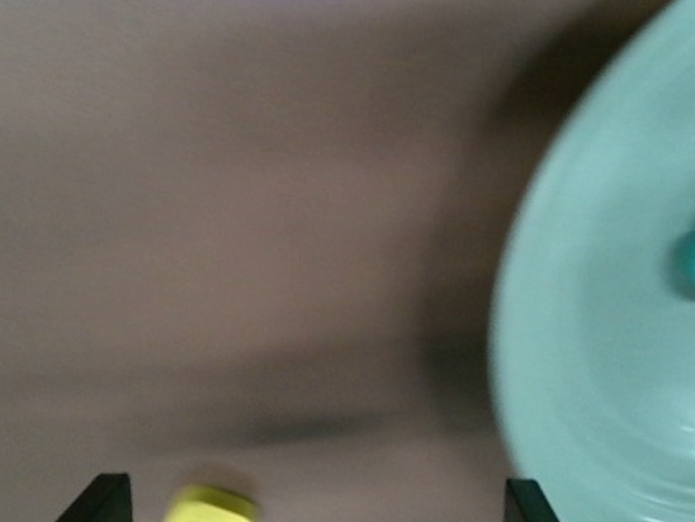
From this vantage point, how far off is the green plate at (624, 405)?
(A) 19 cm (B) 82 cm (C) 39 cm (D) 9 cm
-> (A) 19 cm
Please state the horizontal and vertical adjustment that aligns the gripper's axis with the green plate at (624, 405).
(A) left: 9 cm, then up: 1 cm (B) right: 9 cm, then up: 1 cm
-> (B) right: 9 cm, then up: 1 cm
